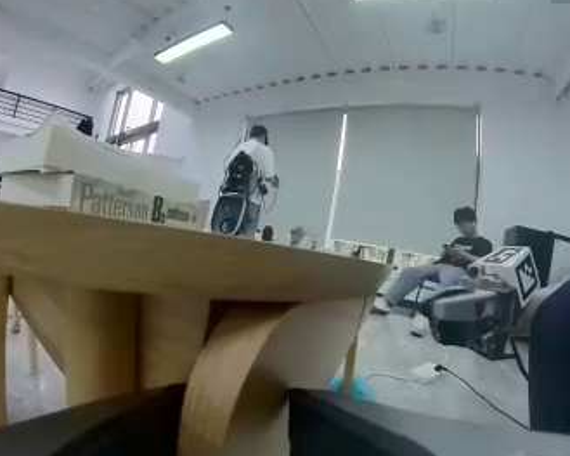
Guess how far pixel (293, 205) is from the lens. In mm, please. Close to 4004 mm.
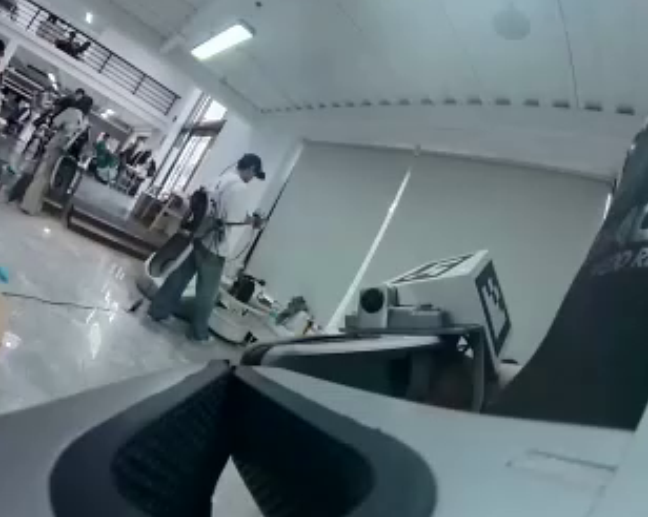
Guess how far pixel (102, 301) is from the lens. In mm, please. Close to 2113 mm.
